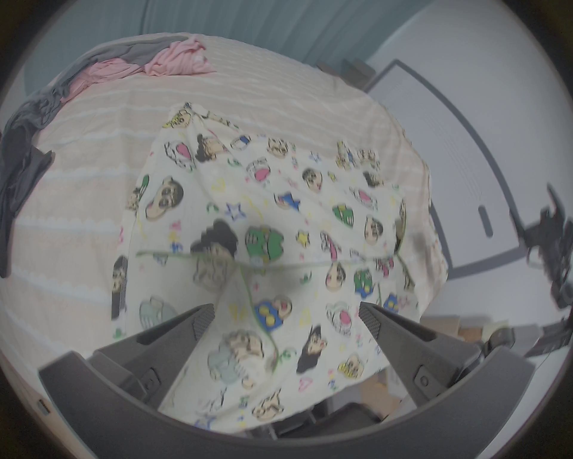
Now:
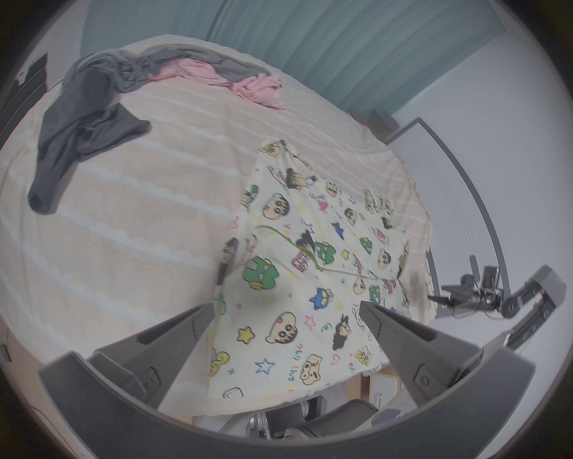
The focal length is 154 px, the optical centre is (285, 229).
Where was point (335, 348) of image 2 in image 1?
[302, 371]
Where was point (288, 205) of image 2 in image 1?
[181, 190]
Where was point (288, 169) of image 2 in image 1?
[199, 137]
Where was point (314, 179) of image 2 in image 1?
[247, 140]
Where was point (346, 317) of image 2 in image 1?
[316, 328]
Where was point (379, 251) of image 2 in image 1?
[365, 220]
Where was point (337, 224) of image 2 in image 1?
[288, 195]
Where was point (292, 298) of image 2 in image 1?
[210, 328]
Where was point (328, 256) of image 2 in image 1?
[272, 247]
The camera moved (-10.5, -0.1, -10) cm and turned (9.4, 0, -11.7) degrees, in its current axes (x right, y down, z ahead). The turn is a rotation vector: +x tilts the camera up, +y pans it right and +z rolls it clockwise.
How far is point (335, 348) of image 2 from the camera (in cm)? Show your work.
In image 1: (302, 371)
Lens distortion: too large to triangulate
Estimated depth: about 21.9 cm
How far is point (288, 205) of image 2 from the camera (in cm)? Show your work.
In image 1: (181, 190)
Lens distortion: too large to triangulate
Estimated depth: about 24.8 cm
